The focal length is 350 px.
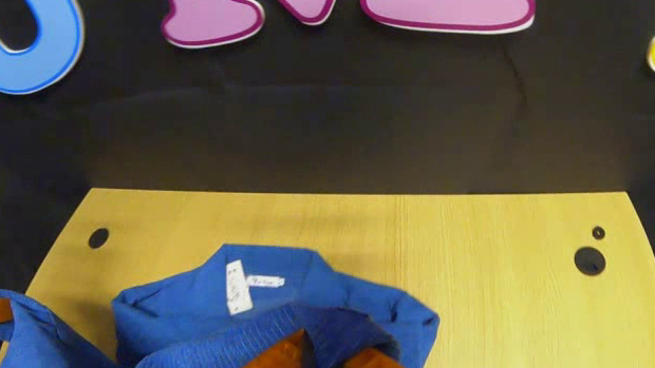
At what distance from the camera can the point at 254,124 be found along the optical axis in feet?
1.408

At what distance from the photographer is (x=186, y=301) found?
0.444 m

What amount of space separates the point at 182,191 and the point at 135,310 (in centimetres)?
29.2

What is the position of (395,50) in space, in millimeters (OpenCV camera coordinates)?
(67, -147, 299)

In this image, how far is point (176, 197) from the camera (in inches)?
24.37

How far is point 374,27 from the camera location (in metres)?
0.280

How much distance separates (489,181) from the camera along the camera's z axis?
0.476m

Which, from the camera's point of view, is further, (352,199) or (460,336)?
(352,199)

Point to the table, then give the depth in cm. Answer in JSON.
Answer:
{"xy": [510, 306], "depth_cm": 36.9}

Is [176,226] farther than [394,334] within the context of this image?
Yes

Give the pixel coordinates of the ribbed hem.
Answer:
[204, 359]

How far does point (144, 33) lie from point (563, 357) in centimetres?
66.5

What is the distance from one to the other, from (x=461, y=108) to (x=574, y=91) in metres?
0.143

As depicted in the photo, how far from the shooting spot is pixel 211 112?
0.416 meters

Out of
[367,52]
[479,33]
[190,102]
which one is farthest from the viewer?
[190,102]

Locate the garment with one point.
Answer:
[267,306]

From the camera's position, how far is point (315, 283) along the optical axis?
0.423 m

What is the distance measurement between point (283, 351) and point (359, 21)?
29.3 cm

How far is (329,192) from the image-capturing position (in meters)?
0.555

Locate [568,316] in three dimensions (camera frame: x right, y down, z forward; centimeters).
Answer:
(32.6, 19.9, 33.5)
